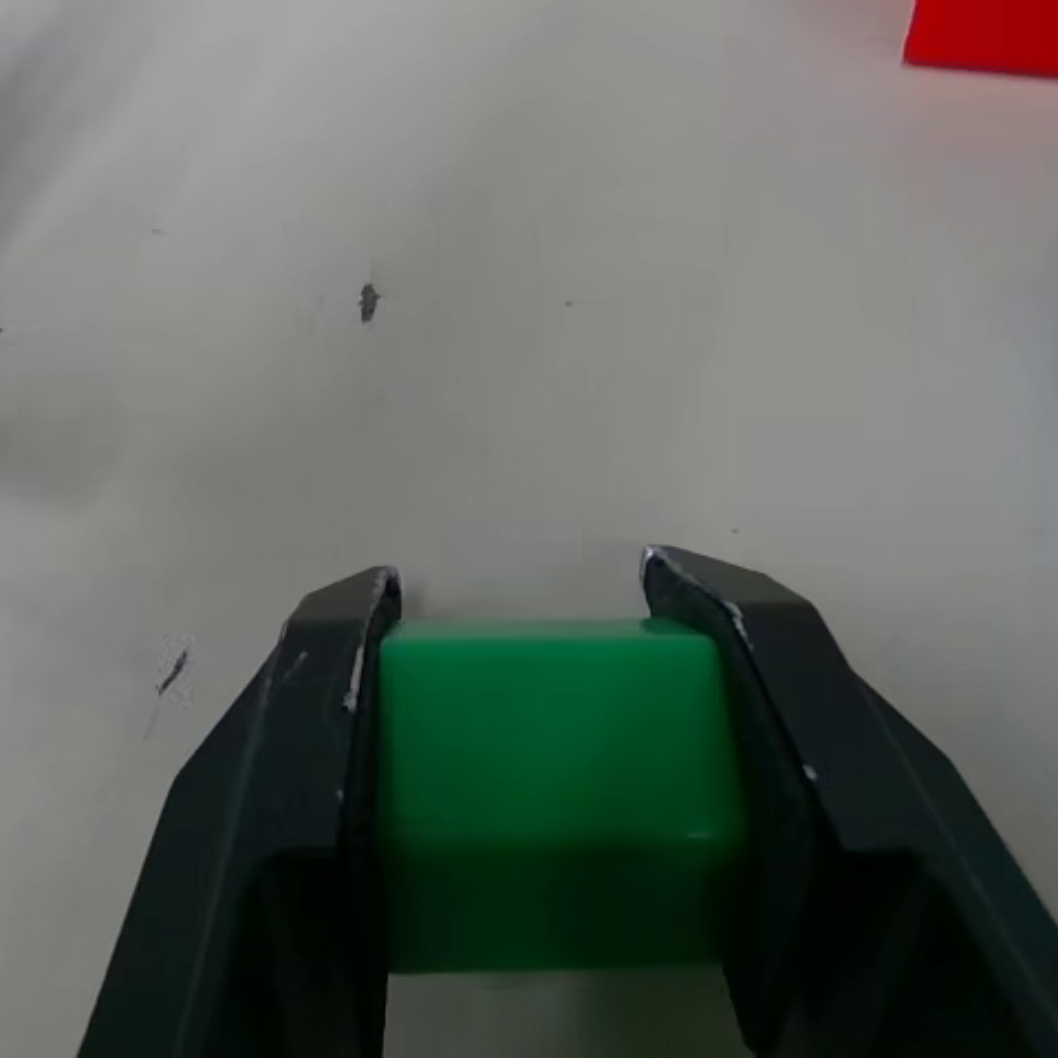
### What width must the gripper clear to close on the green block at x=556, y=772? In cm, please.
about 2.8 cm

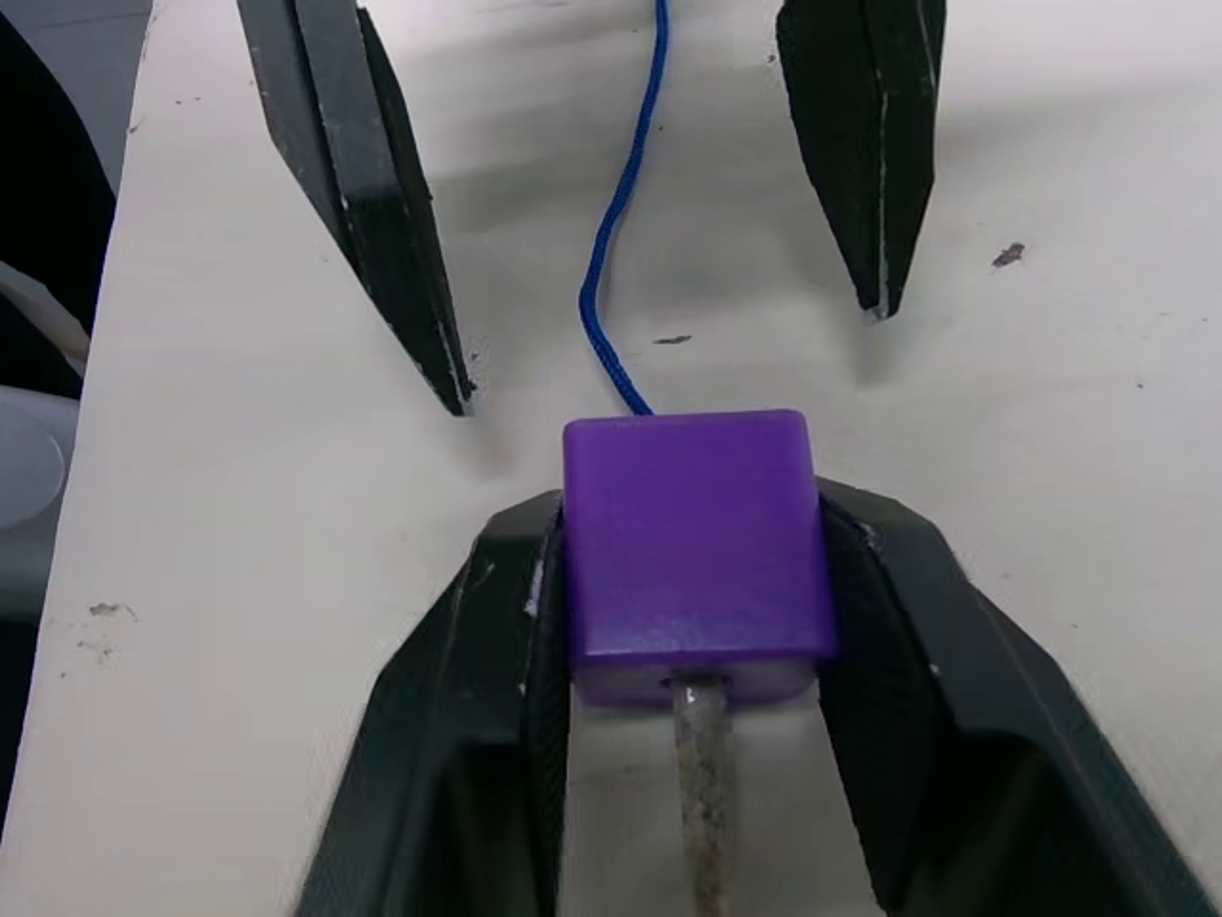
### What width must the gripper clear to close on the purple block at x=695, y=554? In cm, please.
about 2.8 cm

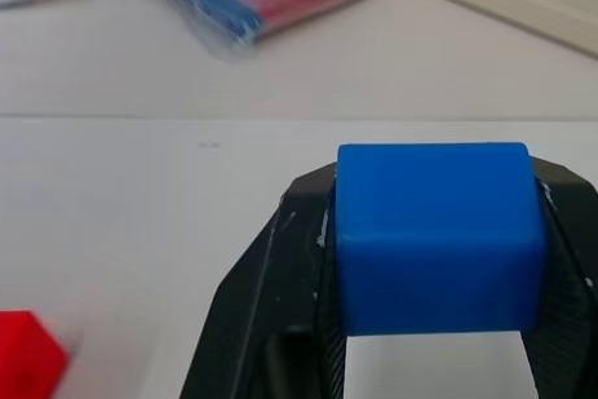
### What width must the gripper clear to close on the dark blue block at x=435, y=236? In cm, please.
about 2.8 cm

